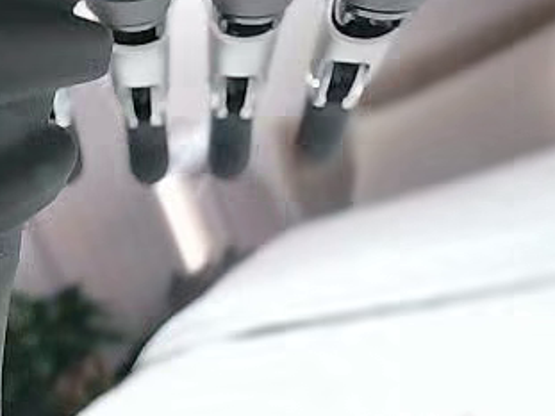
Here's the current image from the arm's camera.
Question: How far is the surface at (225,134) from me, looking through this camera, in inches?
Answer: approx. 7.3 inches

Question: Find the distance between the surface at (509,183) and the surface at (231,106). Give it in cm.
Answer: approx. 105.9 centimetres

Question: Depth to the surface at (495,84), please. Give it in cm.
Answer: approx. 152.8 centimetres

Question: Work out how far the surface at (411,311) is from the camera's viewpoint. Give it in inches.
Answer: approx. 30.5 inches

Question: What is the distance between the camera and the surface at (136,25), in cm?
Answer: approx. 14.4 centimetres

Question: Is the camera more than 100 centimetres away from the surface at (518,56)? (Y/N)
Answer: Y

